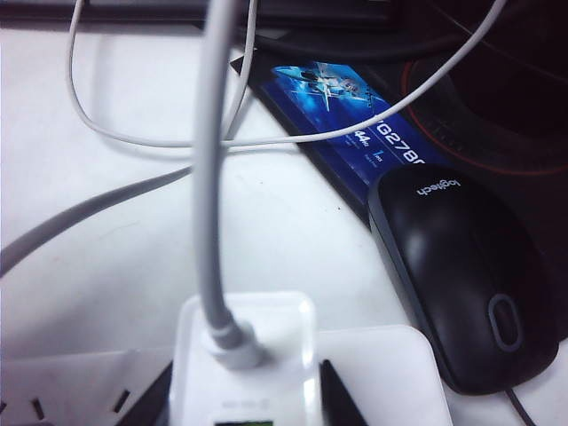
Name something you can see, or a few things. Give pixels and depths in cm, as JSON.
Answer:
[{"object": "black mouse", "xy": [465, 276], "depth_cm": 15.0}]

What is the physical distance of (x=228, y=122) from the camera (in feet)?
0.72

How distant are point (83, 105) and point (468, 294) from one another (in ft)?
0.70

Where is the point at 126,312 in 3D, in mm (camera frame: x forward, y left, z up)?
(174, 70, -43)

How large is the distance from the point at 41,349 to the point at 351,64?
0.682 feet

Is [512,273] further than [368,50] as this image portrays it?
No

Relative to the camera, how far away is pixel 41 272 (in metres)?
0.18

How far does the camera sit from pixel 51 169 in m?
0.20

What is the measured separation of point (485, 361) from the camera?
144 millimetres

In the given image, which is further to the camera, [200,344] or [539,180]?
[539,180]

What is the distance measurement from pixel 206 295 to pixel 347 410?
0.04 metres

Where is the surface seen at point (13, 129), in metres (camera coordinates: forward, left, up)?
(0.216, 0.147, 0.044)

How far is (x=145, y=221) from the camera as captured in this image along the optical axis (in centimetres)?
19.6

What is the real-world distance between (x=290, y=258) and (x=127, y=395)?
8.6 centimetres

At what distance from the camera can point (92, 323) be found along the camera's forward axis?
17.1 centimetres

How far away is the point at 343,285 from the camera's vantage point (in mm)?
185

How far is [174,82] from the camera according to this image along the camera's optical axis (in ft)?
0.77

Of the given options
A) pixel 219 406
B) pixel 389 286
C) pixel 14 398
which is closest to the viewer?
pixel 219 406
